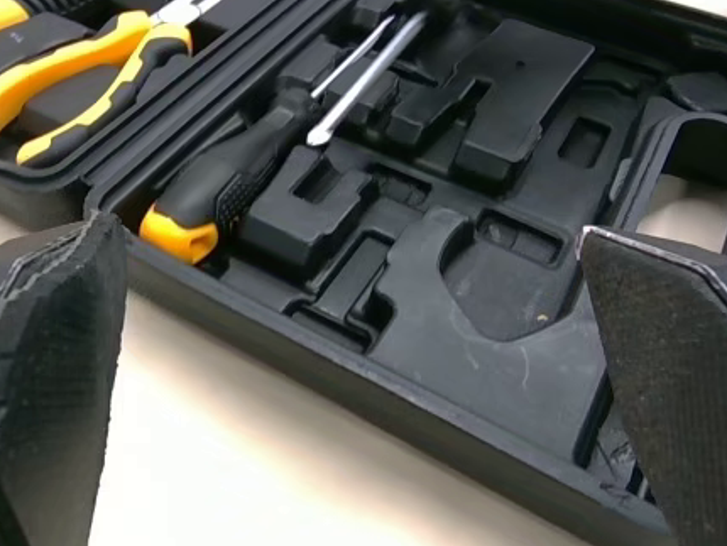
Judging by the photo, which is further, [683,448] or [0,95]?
[0,95]

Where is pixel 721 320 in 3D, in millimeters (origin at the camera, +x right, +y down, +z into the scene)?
(36, 5, 70)

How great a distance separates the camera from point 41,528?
6.1cm

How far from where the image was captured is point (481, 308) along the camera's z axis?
203mm

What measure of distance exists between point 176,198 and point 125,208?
0.051 feet

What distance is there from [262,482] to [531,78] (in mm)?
186

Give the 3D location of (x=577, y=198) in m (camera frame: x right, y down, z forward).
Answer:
(0.074, -0.026, 0.238)

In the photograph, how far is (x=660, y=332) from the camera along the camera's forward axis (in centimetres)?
8.2

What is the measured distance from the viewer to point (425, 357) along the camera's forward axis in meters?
0.18

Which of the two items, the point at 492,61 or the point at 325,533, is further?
the point at 492,61

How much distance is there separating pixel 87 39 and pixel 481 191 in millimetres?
158

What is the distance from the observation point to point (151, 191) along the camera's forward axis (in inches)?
8.13

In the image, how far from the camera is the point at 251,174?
212 millimetres

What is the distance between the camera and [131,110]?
21.9 cm

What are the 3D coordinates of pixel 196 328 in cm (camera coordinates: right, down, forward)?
(-5.3, 1.8, 20.8)

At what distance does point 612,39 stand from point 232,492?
0.806ft

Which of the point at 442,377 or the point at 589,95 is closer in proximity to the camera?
the point at 442,377

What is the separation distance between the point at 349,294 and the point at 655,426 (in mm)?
126

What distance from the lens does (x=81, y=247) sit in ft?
0.25

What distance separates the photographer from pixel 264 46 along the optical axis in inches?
9.95

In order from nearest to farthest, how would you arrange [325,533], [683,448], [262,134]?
[683,448] < [325,533] < [262,134]

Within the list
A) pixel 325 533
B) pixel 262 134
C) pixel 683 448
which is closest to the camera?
pixel 683 448

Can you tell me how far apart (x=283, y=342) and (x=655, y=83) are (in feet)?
0.67
